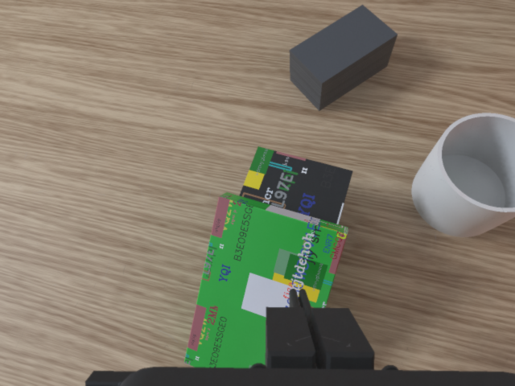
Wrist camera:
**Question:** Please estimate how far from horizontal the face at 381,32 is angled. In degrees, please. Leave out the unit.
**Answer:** 0

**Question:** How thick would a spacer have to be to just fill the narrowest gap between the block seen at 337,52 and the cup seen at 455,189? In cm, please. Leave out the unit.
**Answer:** 8.0

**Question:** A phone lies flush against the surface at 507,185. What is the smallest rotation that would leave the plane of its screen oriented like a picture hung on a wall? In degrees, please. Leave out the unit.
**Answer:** 3

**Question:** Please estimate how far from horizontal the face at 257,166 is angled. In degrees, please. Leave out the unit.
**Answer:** 0

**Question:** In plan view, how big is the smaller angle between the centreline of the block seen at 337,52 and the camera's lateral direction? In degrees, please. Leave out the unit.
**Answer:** 35

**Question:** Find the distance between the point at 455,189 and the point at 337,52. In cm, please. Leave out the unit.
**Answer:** 12.8

